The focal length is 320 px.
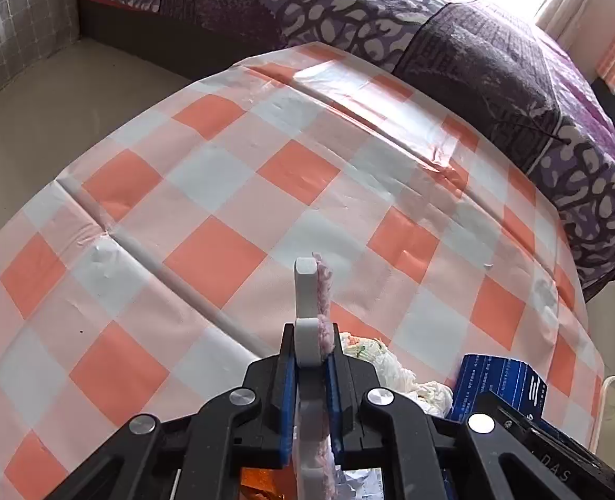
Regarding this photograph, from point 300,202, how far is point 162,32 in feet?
2.26

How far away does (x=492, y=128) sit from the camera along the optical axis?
40.3cm

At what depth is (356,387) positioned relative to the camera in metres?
0.08

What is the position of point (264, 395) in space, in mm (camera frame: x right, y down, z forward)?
(-12, 39, 81)

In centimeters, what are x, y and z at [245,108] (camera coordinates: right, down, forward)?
(-6.3, -14.3, 30.2)

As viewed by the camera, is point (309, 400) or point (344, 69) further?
point (344, 69)

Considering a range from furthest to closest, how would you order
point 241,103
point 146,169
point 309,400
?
point 241,103 > point 146,169 > point 309,400

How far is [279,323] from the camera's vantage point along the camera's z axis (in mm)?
215

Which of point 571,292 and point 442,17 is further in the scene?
point 442,17

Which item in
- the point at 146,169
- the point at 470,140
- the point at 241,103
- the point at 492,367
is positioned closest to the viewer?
the point at 492,367

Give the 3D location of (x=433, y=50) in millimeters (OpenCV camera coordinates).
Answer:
(184, -294, 385)

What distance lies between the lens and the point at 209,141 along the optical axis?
0.28 m

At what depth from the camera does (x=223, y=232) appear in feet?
0.78

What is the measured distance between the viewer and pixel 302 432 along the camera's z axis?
0.313 ft

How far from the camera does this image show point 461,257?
27.6 cm

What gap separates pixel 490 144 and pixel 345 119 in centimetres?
23.3

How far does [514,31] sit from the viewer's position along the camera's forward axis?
58.7cm

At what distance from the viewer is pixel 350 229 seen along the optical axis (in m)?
0.26

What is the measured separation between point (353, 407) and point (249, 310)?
0.15m

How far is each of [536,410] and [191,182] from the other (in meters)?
0.33

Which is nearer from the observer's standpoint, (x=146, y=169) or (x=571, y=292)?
(x=146, y=169)

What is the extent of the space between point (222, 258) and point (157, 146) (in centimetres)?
12.8

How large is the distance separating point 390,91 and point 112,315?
399mm
